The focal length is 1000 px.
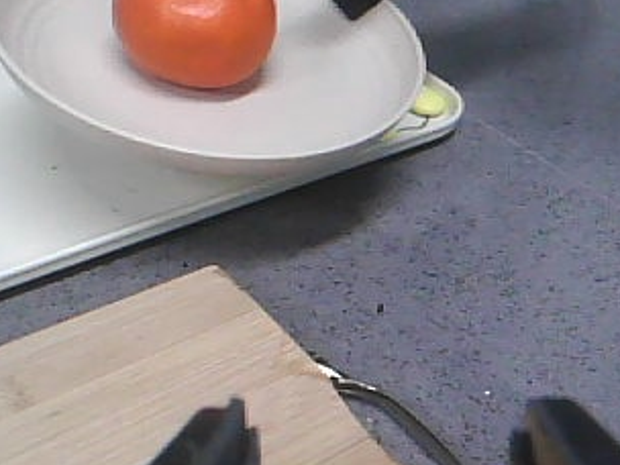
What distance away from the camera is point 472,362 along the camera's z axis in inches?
16.06

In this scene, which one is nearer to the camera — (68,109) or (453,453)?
(453,453)

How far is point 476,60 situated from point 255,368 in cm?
32.4

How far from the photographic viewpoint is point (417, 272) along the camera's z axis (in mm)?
454

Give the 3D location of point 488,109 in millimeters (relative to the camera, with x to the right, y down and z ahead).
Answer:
(105, -72, 580)

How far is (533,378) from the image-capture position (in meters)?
0.40

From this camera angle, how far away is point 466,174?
0.52m

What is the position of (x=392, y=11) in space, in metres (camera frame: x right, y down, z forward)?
(0.042, -0.113, 0.508)

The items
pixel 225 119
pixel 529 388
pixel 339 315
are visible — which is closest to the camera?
pixel 529 388

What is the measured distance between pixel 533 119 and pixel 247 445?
0.49 meters

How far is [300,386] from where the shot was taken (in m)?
0.37

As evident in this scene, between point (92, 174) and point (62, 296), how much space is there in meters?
0.09

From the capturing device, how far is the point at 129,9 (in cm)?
44.6

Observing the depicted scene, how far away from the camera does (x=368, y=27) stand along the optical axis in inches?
20.34

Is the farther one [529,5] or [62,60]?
[529,5]

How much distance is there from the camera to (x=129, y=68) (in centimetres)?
47.4

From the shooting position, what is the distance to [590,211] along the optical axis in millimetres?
500

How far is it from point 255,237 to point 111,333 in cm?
10.0

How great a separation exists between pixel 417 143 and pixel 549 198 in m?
0.08

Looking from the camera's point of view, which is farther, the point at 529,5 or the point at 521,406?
the point at 529,5

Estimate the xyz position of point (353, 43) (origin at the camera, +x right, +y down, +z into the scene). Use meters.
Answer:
(0.023, -0.097, 0.515)

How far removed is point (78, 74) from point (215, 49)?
2.49 inches

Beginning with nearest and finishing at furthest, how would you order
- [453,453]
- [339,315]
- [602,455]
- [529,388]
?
[602,455], [453,453], [529,388], [339,315]
